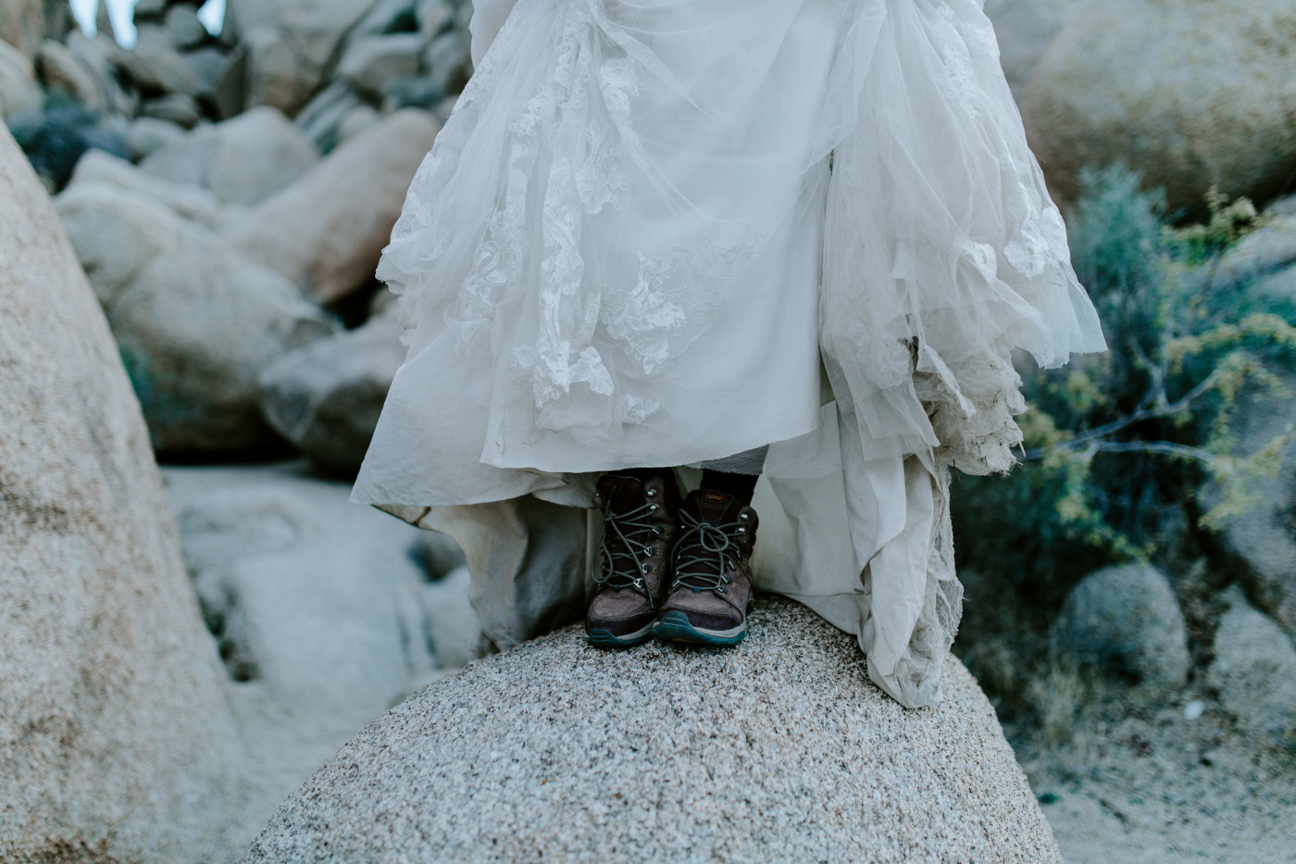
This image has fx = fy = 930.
- What's the distance between the tan rock at pixel <341, 207> and the gray rock at pixel <187, 318> in feet? Reply in plain English.
- distance from the tan rock at pixel <341, 207> to the gray rock at pixel <187, 318> is roughly 4 feet
- Which lies at a shorter distance from the camera: the tan rock at pixel <341, 207> or the brown suede hiking boot at pixel <631, 557>? Reply in plain English.
- Between the tan rock at pixel <341, 207> and the brown suede hiking boot at pixel <631, 557>, the one closer to the camera is the brown suede hiking boot.
- Can you tell how far the smooth round rock at pixel <670, 760> is from the camera in feet? Reply in plain English.
- From where the picture was taken, the smooth round rock at pixel <670, 760> is about 3 feet away.
